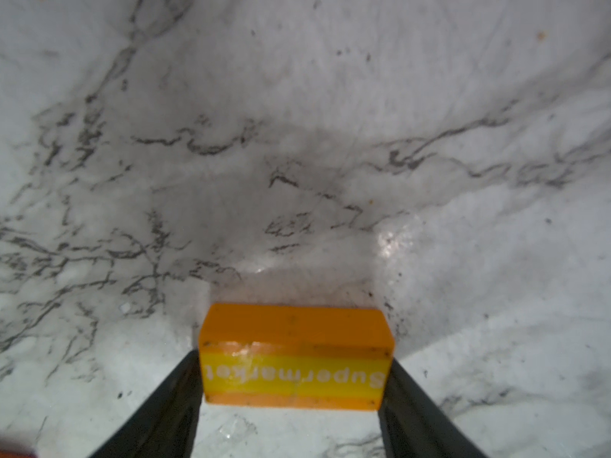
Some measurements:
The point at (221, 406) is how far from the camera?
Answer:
Roughly 105mm
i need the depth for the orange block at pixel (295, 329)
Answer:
Roughly 77mm
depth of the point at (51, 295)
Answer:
Roughly 81mm
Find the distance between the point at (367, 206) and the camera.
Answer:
Roughly 75mm
